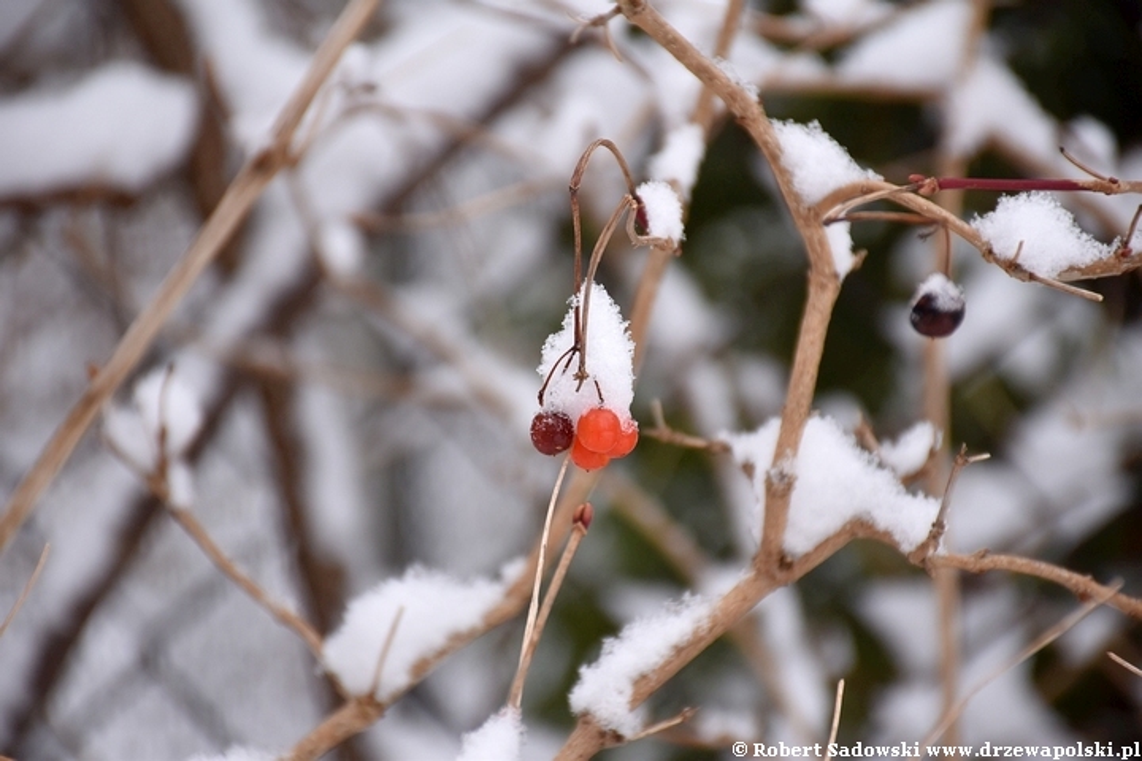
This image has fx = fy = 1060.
The berry pair lies at roughly 0.190 m from the camera.
In camera coordinates, the clump of snow at [835, 487] has a depth of 0.200 m.
Taking depth into account, the clump of snow at [835, 487] and the bare twig at [536, 584] are 0.060 m apart.
A string stretched from the spot at pixel [846, 476] to the berry pair at [584, 436] would measure 0.052 m.
The spot at pixel [846, 476] has a depth from the camera of 0.202 m.
In camera coordinates, the spot at pixel [768, 557] has a depth of 0.195 m.
From the look of it, the bare twig at [536, 584] is 0.185 m from the camera.
